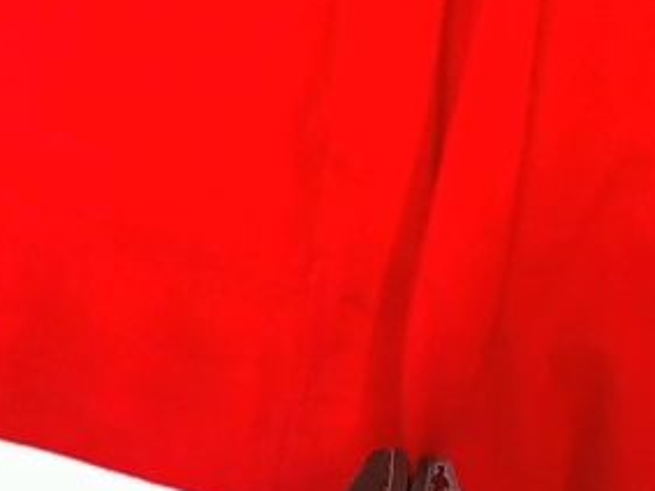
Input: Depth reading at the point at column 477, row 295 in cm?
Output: 16.0
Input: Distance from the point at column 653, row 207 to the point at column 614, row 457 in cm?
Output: 4.6
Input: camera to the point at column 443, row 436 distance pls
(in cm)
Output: 16.4
